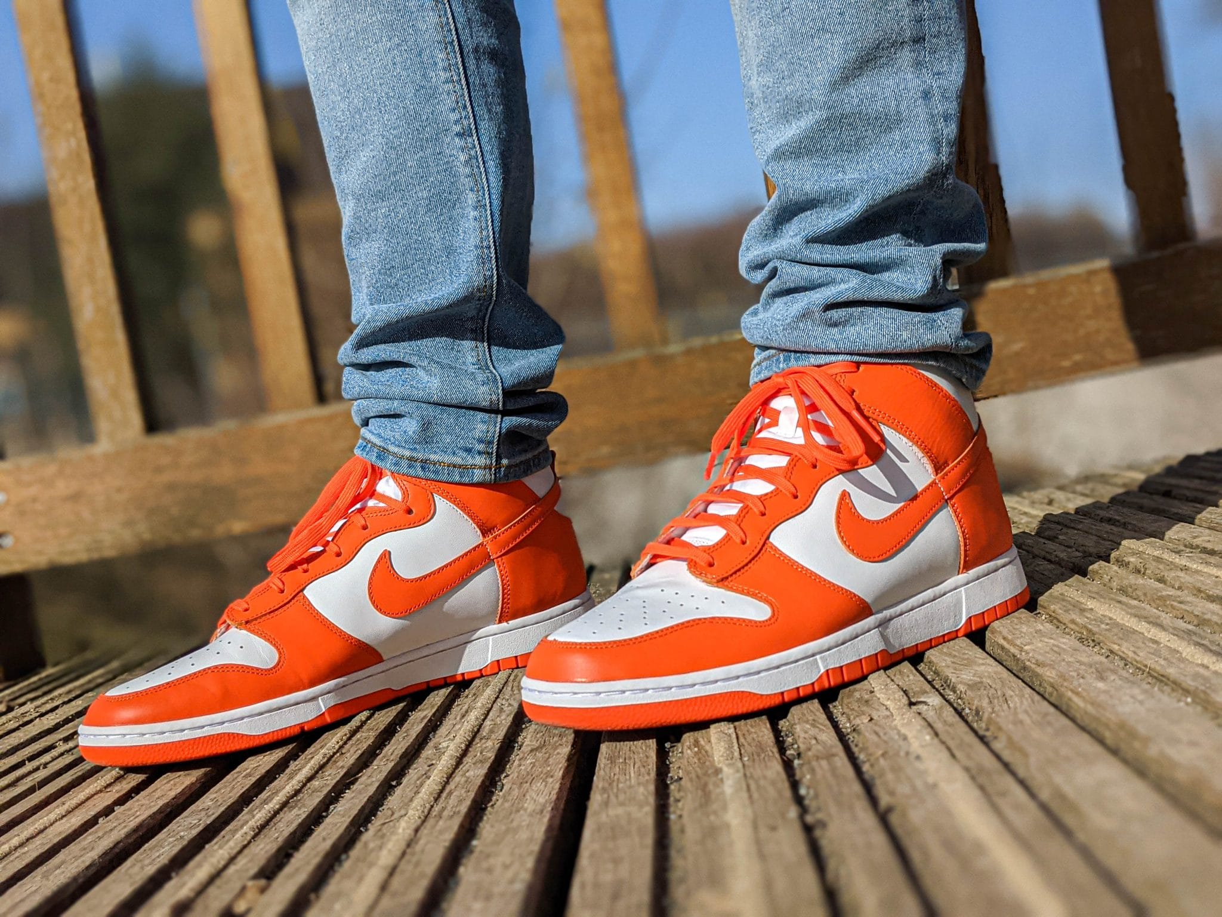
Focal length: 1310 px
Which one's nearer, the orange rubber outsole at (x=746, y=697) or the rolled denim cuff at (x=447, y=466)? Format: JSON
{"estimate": "orange rubber outsole"}
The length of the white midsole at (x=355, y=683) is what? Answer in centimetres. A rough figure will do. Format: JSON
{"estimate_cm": 30}
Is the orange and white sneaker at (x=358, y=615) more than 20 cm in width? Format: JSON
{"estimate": false}
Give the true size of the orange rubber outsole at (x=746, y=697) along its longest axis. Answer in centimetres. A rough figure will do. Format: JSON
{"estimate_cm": 25}
